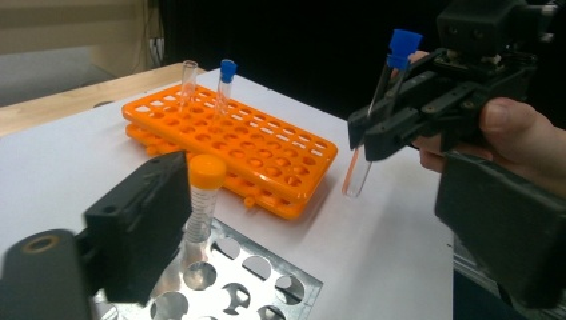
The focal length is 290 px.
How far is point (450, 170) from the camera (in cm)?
9.0
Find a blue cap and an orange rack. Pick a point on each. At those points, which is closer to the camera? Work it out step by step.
Blue cap: pixel (406, 40), depth ≈ 16.5 cm
Orange rack: pixel (278, 158), depth ≈ 32.3 cm
Depths: 16.5 < 32.3
Closer: blue cap
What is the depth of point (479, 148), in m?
0.234
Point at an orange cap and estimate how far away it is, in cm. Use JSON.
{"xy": [207, 166], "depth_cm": 16.2}
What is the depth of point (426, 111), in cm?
18.3
